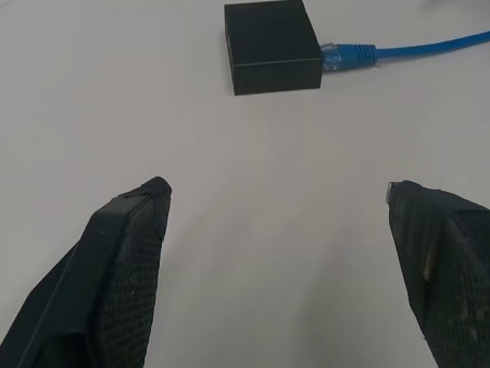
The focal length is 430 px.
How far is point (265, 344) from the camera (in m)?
0.132
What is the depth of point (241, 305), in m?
0.142
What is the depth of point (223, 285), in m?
0.148
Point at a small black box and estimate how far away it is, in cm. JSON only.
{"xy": [275, 53], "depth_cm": 20.4}
